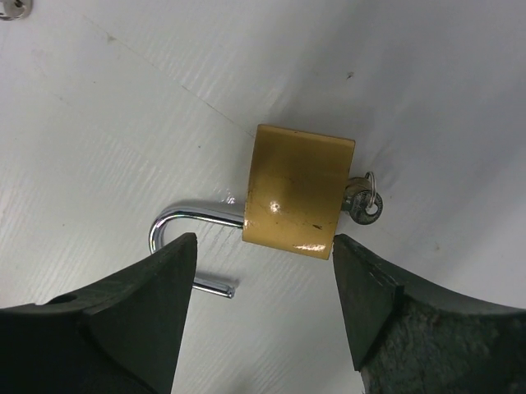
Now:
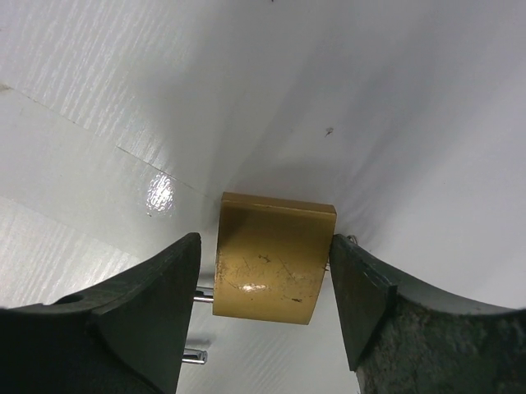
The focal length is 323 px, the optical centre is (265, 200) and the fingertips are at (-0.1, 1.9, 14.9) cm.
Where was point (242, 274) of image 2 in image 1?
[270, 194]
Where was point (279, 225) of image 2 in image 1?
[304, 149]
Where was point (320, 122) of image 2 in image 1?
[341, 66]
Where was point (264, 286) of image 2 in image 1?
[288, 208]
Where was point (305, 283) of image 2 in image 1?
[325, 209]
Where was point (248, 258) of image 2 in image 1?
[276, 180]
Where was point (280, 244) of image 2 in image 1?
[304, 167]
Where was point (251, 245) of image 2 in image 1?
[279, 166]
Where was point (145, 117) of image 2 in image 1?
[204, 61]
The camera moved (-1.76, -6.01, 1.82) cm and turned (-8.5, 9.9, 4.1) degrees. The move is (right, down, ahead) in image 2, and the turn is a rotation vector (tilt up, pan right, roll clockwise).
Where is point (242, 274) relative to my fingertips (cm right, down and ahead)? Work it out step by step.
Match in image 1: (270, 194)
Lens distortion: small
Corrected for the turn = (270, 194) rotated by (8.5, -9.9, -4.1) degrees = (211, 147)
Shift in y = 147 − 274 = -127 px
Pixels from centre = 147 − 200 = -53 px
Depth = (focal length × move down − pixels from centre × move ahead) ÷ shift = (323 × (-6.01) − (-53) × 1.82) ÷ (-127) = (-1941.23 − (-96.46)) ÷ (-127) = -1844.77 ÷ (-127) = 14.5 cm
Right of the camera = (x − centre x) × depth ÷ focal length = (242 − 265) × 14.5 ÷ 323 = -1.0 cm
Down from the camera = (y − centre y) × depth ÷ focal length = (274 − 200) × 14.5 ÷ 323 = 3.3 cm
From the fingertips = (right, down, depth) − fingertips = (-1.0, 3.3, 14.5) − (-0.1, 1.9, 14.9) = (-0.9, 1.4, -0.4) cm
Between the fingers? yes
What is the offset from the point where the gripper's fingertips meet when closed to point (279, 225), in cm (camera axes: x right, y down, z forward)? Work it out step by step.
Match in image 1: (304, 149)
Lens distortion: small
Corrected for the turn = (304, 149) rotated by (8.5, -9.9, -4.1) degrees = (243, 98)
Shift in y = 98 − 225 = -127 px
Pixels from centre = 98 − 200 = -102 px
Depth = (focal length × move down − pixels from centre × move ahead) ÷ shift = (323 × (-6.01) − (-102) × 1.82) ÷ (-127) = (-1941.23 − (-185.64)) ÷ (-127) = -1755.59 ÷ (-127) = 13.8 cm
Right of the camera = (x − centre x) × depth ÷ focal length = (279 − 265) × 13.8 ÷ 323 = 0.6 cm
Down from the camera = (y − centre y) × depth ÷ focal length = (225 − 200) × 13.8 ÷ 323 = 1.1 cm
From the fingertips = (right, down, depth) − fingertips = (0.6, 1.1, 13.8) − (-0.1, 1.9, 14.9) = (0.7, -0.8, -1.1) cm
Between the fingers? maybe
